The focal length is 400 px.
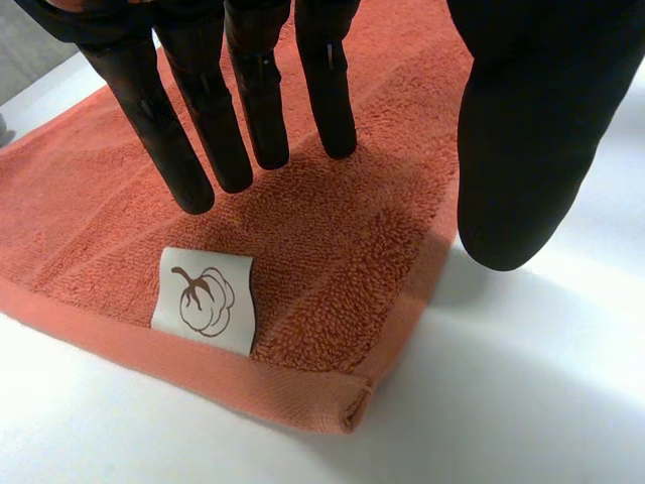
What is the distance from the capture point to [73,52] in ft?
2.230

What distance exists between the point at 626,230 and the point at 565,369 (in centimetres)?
6.6

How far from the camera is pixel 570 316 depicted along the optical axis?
0.452 ft

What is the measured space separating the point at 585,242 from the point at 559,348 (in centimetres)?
4.8

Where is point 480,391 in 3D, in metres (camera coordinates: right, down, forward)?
(0.052, 0.048, 0.130)

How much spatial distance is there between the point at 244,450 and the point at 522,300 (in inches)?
4.48

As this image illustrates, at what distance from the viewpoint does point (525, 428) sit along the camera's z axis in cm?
11.8

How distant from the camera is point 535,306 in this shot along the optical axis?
14.3 centimetres

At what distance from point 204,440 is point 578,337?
13.7 centimetres

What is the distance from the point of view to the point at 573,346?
0.431 ft

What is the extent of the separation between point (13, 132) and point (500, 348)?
0.549m

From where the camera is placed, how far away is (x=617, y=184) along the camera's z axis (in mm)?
167

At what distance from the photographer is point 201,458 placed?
14.0 centimetres

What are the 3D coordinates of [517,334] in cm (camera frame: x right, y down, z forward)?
(6.8, 3.1, 13.8)

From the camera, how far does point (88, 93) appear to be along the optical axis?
441 millimetres

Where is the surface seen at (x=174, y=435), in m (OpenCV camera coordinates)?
(-0.056, 0.072, 0.148)

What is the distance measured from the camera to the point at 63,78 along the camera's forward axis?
568 mm
